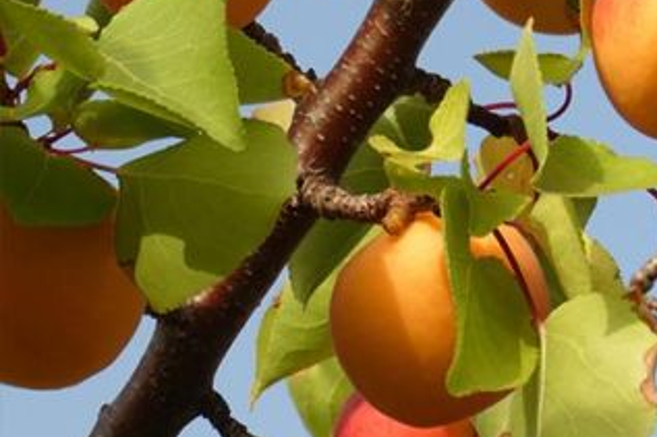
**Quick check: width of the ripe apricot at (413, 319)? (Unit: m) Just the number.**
0.040

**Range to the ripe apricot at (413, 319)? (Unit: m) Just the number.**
0.551

